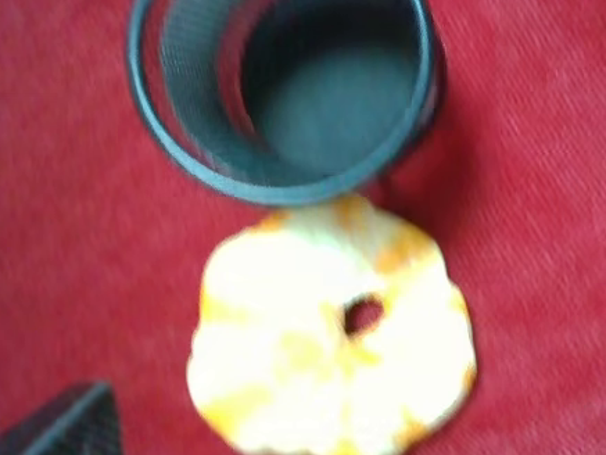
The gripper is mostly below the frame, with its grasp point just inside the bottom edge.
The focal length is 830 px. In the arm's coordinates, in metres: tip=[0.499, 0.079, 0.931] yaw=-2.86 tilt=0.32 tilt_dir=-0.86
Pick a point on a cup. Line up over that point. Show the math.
Cup: at (283, 47)
Going straight down, the gripper lands at: (492, 245)
Gap right in the picture ≈ -0.076 m
Gap up in the picture ≈ 0.076 m
Picture right, in the arm's axes = (cos(yaw), sin(yaw)) = (cos(-2.86), sin(-2.86)) = (-0.961, -0.278)
Picture up, in the arm's axes = (-sin(yaw), cos(yaw)) = (0.278, -0.961)
Move = gap right * picture right + gap up * picture up = -0.076 * (-0.961, -0.278) + 0.076 * (0.278, -0.961) = (0.094, -0.052) m
Goal = tip + move = (0.499, 0.079) + (0.094, -0.052) = (0.593, 0.027) m
Distance to move = sqrt(0.094^2 + (-0.052)^2) = 0.107 m
Lined up already (within 0.02 m)? 0.107 >= 0.02, so no
